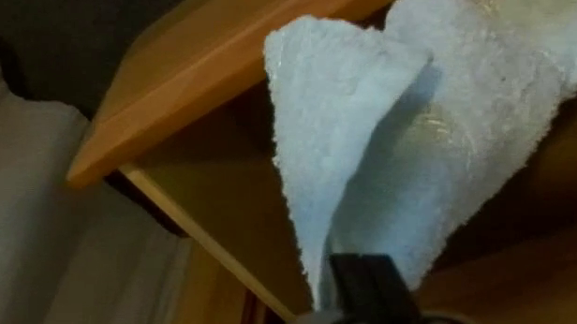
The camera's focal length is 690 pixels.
**Question:** What's the depth of the point at <553, 282> in this frame? (in cm)
**Answer:** about 30.3 centimetres

**Question:** If you measured straight from the point at <367, 224> to the point at <91, 43> with a ruler, what would you get? (in cm)
**Answer:** about 107.7 centimetres

**Question:** What's the depth to the point at <490, 275>? (in cm)
**Answer:** about 34.4 centimetres

